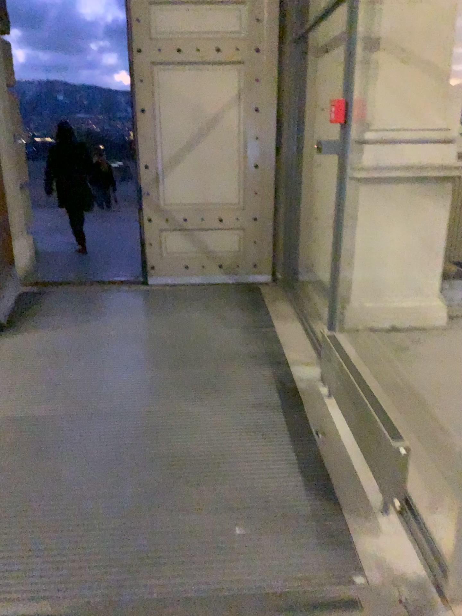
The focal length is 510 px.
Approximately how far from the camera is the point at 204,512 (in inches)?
85.3

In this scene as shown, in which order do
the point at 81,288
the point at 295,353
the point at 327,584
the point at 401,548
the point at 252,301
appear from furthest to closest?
the point at 81,288, the point at 252,301, the point at 295,353, the point at 401,548, the point at 327,584

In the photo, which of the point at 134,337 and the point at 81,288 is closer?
the point at 134,337

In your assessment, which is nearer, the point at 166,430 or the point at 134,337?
the point at 166,430

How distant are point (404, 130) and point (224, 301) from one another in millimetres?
2040

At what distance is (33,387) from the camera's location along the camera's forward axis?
3.18m

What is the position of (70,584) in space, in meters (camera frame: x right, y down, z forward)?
(-0.57, 1.01, 1.82)

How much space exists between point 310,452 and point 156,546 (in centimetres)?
91

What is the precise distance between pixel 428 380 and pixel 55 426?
229 cm

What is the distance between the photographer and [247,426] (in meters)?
2.78

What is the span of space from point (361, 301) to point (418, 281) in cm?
50

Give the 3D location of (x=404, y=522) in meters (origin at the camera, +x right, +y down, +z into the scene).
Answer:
(0.70, 0.89, 2.05)

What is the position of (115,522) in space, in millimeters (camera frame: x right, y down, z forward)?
(-472, 911, 2109)

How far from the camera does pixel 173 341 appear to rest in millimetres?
3824

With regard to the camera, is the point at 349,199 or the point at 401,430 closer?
the point at 401,430

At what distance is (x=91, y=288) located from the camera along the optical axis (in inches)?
196

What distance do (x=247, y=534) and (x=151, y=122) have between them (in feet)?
13.3

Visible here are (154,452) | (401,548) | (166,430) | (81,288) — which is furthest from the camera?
(81,288)

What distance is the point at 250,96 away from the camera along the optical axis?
4.95m

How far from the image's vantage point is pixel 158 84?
4891 millimetres

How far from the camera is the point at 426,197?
13.1ft

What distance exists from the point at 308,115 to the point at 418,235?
4.84 ft

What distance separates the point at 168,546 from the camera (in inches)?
78.7
